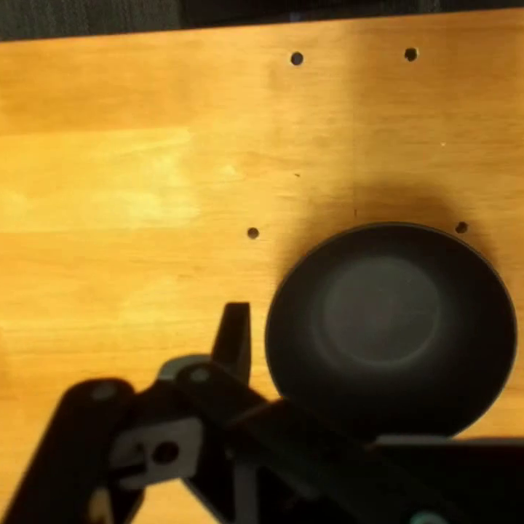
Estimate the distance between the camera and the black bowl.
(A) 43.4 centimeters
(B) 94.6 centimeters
(A) 43.4 centimeters
